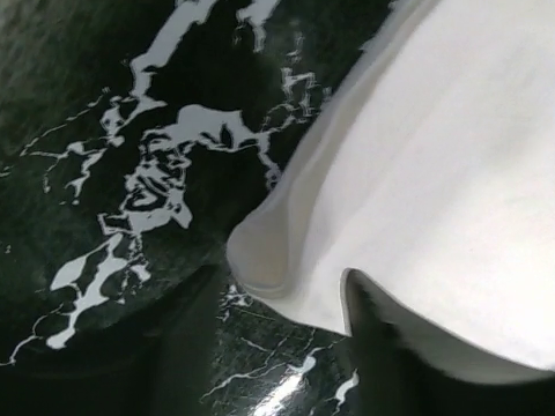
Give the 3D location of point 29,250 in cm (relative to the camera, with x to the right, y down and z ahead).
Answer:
(-7.7, 1.3, 14.1)

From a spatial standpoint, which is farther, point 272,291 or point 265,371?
point 265,371

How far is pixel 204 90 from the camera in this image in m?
0.131

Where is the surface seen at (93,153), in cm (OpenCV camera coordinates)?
(-5.3, -1.6, 13.1)

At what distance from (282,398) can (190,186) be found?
0.124 m

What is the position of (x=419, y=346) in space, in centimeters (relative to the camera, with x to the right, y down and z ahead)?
(2.6, 2.5, 8.1)

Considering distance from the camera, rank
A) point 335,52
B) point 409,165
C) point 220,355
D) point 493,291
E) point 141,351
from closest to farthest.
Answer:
point 141,351 < point 335,52 < point 409,165 < point 220,355 < point 493,291

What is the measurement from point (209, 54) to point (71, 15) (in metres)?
0.036

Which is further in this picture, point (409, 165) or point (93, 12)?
point (409, 165)

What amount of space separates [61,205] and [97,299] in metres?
0.039

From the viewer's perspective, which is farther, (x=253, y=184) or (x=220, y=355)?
(x=220, y=355)

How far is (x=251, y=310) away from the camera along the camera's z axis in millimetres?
180

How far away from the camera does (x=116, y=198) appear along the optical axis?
14.0 cm

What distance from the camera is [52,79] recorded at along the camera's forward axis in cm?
11.9

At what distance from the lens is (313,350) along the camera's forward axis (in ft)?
0.666

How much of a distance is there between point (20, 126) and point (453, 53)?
0.434 ft

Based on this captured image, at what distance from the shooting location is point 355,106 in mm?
147

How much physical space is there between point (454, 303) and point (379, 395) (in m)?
0.135

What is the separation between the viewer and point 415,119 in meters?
0.155

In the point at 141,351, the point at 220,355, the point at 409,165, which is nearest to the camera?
the point at 141,351

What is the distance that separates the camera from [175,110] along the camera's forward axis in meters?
0.132

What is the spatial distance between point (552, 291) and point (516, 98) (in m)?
0.120

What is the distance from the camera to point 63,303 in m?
0.154
